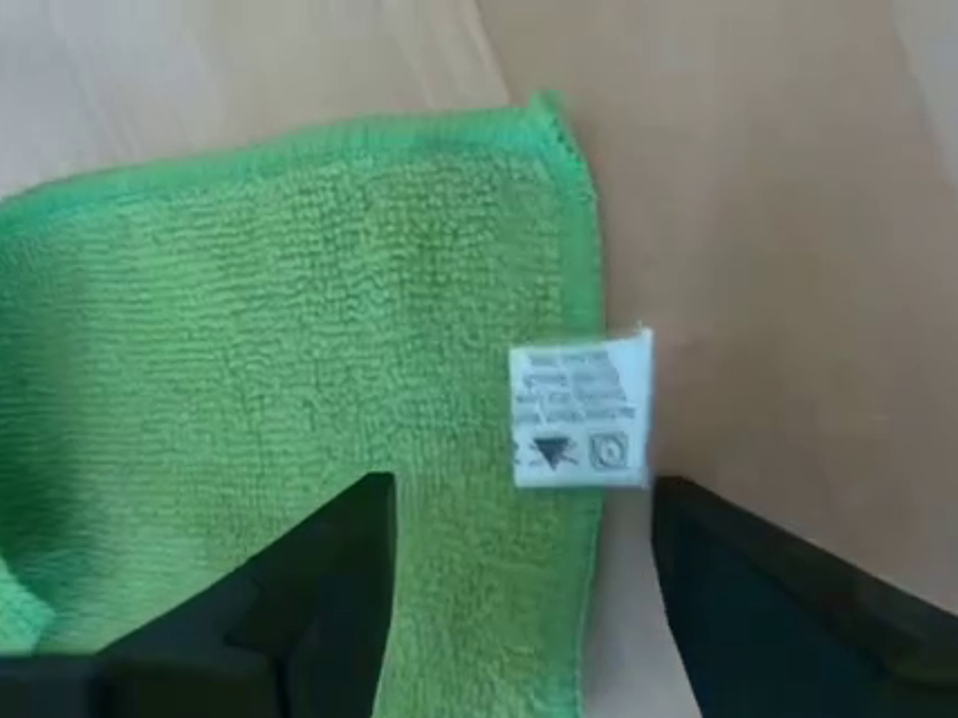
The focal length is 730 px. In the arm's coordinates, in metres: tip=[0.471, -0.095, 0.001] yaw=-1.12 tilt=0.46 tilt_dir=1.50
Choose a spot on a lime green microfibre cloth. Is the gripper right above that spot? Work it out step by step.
Lime green microfibre cloth: pixel (241, 380)
Going straight down, the gripper lands at: (536, 516)
Gap right in the picture: about -0.054 m
Gap up in the picture: about 0.019 m
Picture right, in the arm's axes = (cos(yaw), sin(yaw)) = (cos(-1.12), sin(-1.12)) = (0.436, -0.900)
Picture up, in the arm's axes = (-sin(yaw), cos(yaw)) = (0.900, 0.436)
Move = gap right * picture right + gap up * picture up = -0.054 * (0.436, -0.900) + 0.019 * (0.900, 0.436) = (-0.006, 0.057) m
Target = tip + move = (0.471, -0.095) + (-0.006, 0.057) = (0.465, -0.038) m
Distance to move = sqrt((-0.006)^2 + 0.057^2) = 0.057 m
Lined up (within 0.02 m)? 0.057 >= 0.02, so no
